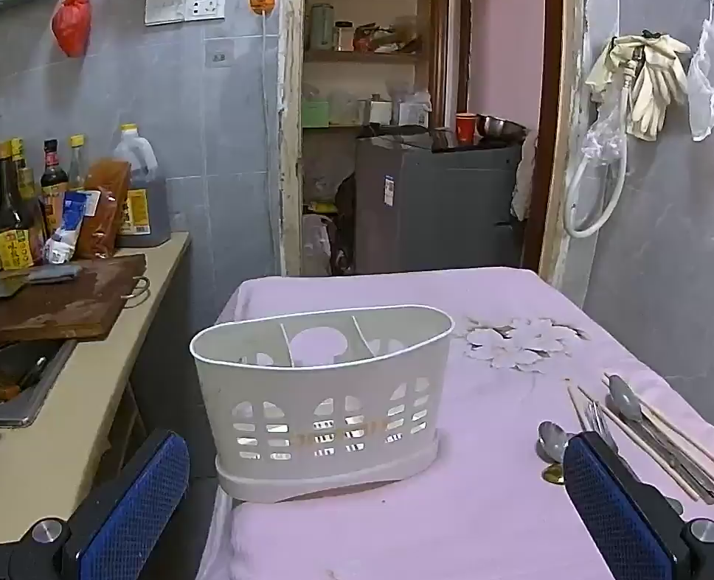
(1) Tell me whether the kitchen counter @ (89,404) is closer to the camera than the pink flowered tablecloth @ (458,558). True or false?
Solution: False
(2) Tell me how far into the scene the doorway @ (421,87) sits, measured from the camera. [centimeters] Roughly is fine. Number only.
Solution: 219
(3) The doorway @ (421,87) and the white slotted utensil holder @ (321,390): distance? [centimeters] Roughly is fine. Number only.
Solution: 224
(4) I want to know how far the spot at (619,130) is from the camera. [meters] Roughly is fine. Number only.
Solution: 0.88
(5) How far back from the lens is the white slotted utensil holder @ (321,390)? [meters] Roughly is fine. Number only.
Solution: 0.29
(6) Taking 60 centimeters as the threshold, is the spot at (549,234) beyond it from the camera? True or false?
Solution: True
